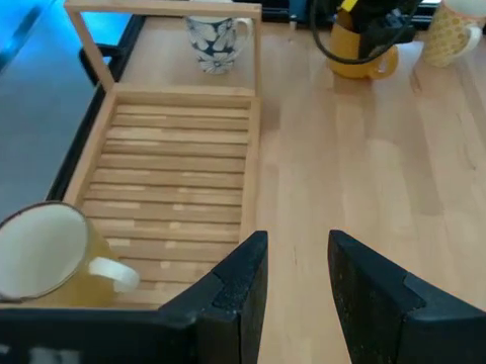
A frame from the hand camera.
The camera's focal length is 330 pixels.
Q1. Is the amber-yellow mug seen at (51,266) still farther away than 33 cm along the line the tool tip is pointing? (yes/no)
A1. no

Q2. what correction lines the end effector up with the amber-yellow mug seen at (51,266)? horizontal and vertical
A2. left 20.5 cm, down 11.3 cm

